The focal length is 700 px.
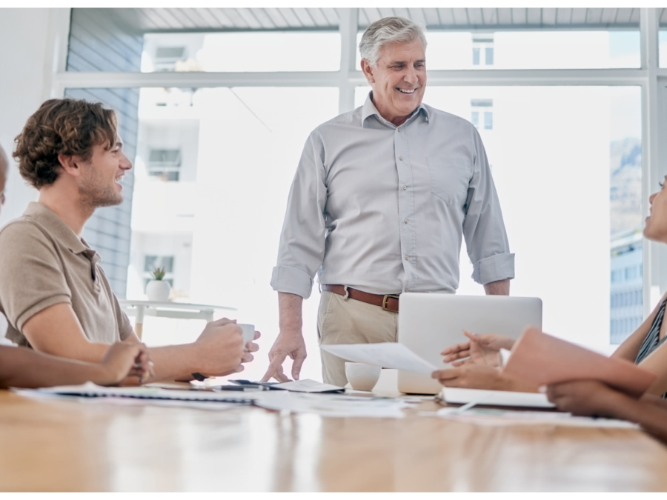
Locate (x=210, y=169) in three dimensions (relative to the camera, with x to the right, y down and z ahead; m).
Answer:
(-0.82, -0.54, 4.71)

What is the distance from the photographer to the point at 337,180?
2428 mm

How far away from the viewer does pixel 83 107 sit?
1.71 metres

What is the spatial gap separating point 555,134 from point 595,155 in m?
0.28

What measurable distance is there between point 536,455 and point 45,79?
4.94m

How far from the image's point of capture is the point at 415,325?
5.22 ft

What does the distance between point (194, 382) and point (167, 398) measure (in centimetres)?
72

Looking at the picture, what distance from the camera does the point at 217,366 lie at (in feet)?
4.96

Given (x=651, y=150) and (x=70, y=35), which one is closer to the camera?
(x=651, y=150)

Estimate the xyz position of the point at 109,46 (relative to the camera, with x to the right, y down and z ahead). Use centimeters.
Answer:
(-157, -143, 497)

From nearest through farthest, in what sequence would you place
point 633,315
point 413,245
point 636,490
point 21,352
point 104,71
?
point 636,490 → point 21,352 → point 413,245 → point 633,315 → point 104,71

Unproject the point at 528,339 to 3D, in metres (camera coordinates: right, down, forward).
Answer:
(0.21, 0.10, 0.74)

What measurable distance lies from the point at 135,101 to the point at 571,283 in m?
3.14

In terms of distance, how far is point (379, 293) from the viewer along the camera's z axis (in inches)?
88.9

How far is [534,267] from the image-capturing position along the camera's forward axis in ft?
14.0

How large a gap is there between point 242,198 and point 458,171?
245 centimetres

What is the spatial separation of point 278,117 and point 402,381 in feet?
10.7

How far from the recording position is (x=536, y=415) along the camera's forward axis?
96 cm

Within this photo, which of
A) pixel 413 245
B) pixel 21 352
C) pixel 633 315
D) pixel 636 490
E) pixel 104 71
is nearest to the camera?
pixel 636 490

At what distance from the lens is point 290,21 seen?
4.64m

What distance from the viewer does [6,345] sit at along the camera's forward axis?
1.06 metres

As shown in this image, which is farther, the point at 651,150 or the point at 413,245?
the point at 651,150

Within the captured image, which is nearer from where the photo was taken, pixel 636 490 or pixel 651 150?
pixel 636 490
